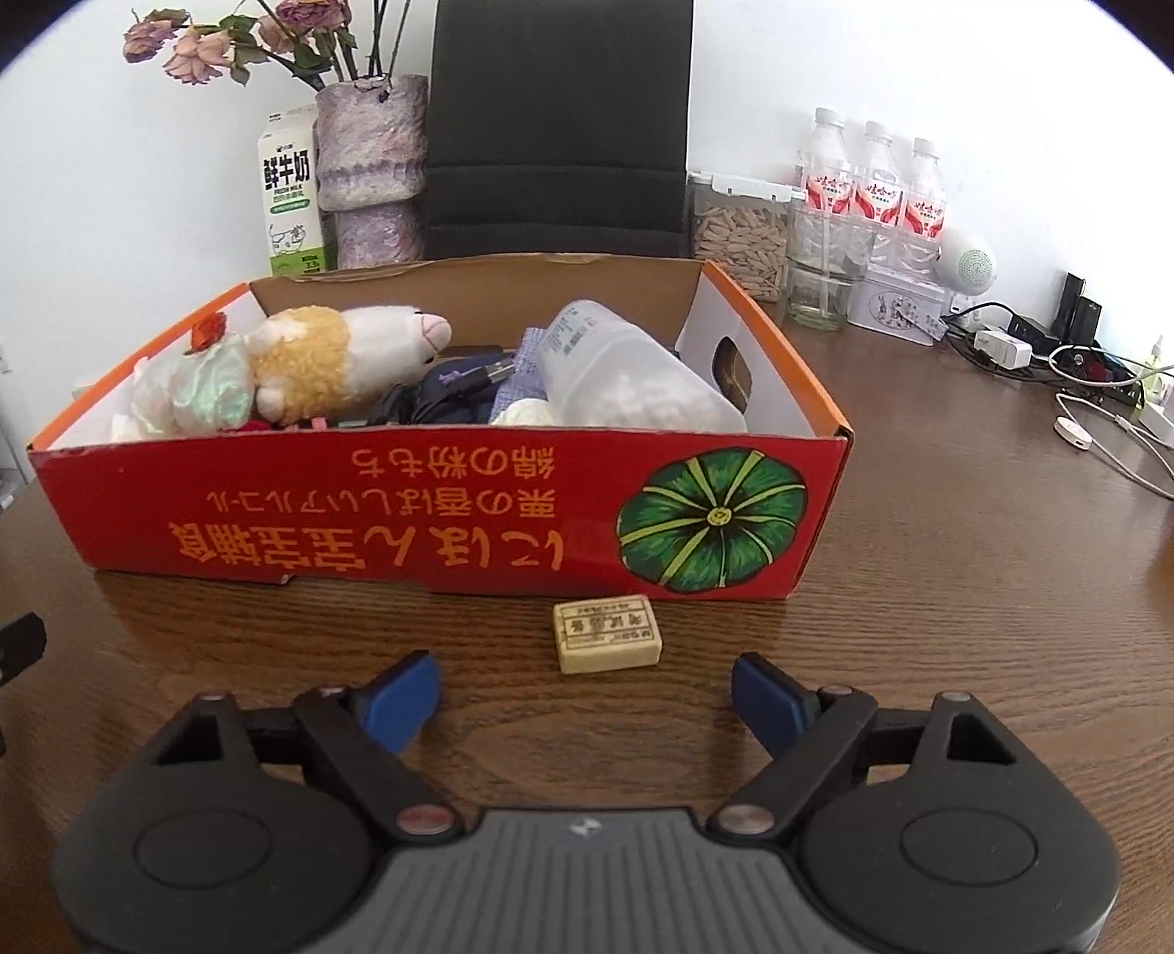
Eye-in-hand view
Question: How broad is the small beige eraser located at x=596, y=634? A rough figure will do.
Answer: Best guess: 3 cm.

